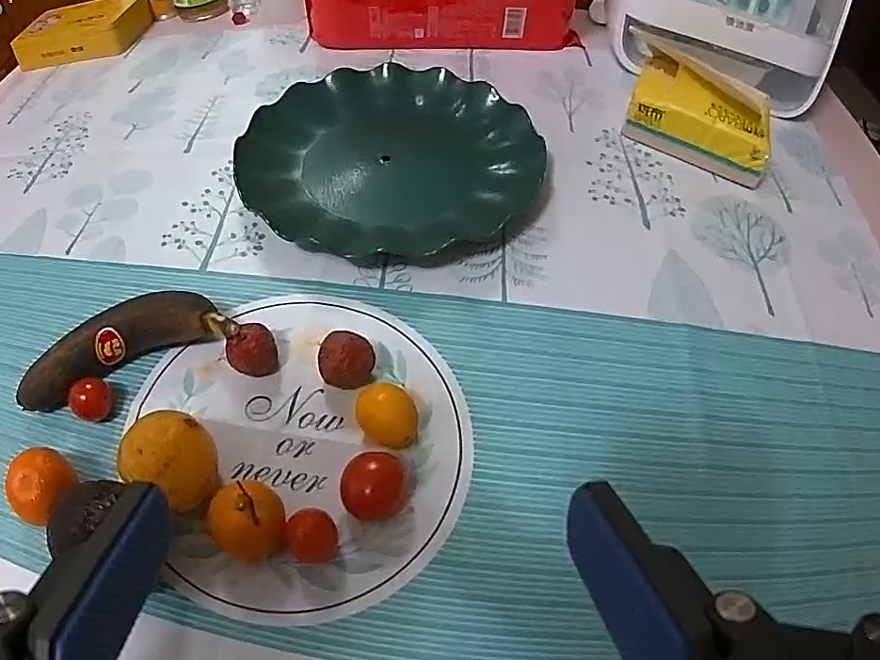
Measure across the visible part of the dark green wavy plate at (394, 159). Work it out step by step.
Actual size ≈ 24.0 cm
Edges: (233, 166), (546, 156)
Size in pixels = √((546 - 233)² + (166 - 156)²) = 313 px
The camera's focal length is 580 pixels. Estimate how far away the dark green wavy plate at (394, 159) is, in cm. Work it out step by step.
Distance = focal length × actual size / size in pixels = 580 × 24.0 / 313 = 44.5 cm
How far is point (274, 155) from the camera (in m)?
0.442
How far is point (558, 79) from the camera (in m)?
0.524
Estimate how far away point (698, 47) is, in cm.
46.0
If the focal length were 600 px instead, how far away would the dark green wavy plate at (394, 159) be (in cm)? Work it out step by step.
Distance = focal length × actual size / size in pixels = 600 × 24.0 / 313 = 46.0 cm
